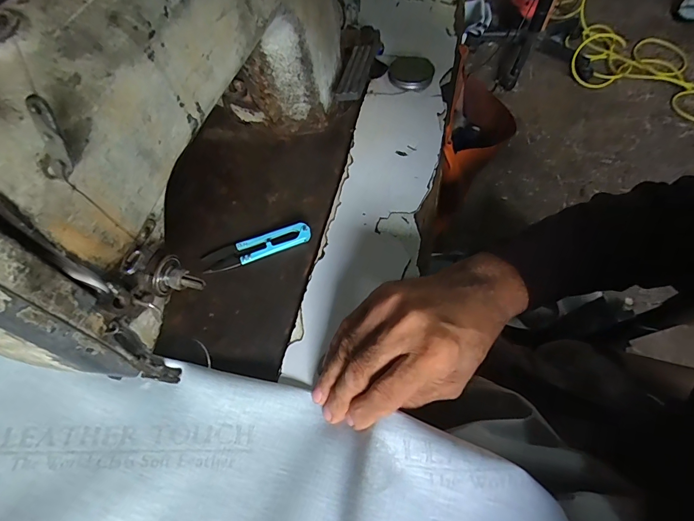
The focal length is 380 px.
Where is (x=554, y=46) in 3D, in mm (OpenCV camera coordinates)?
(890, -919, 1645)

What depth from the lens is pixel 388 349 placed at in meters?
0.245

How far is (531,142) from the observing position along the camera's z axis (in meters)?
1.436

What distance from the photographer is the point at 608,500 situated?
292 mm

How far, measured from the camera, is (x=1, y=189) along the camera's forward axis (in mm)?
122

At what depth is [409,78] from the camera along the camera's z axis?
0.452 metres

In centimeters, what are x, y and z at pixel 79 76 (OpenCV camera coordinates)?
(-10.0, -6.9, 14.4)

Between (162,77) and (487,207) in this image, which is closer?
(162,77)

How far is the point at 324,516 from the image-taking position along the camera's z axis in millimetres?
248

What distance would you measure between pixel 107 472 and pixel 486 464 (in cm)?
25.5

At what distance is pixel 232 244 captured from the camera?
0.365 metres

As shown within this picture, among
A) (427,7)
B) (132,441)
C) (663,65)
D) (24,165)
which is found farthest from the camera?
(663,65)

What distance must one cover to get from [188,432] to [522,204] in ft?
4.413

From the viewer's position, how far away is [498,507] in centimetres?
22.8

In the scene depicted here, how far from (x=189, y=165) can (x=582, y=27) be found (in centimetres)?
201.3

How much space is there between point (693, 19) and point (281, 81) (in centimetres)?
236.8

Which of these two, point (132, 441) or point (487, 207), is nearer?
point (132, 441)

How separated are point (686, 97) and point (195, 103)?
201.8cm

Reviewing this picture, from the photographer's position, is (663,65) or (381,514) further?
(663,65)

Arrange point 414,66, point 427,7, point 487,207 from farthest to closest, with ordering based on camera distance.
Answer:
point 487,207
point 427,7
point 414,66

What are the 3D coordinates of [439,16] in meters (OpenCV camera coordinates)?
(0.134, -0.354, 0.555)

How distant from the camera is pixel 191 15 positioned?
0.634ft

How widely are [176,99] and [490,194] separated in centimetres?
131.7
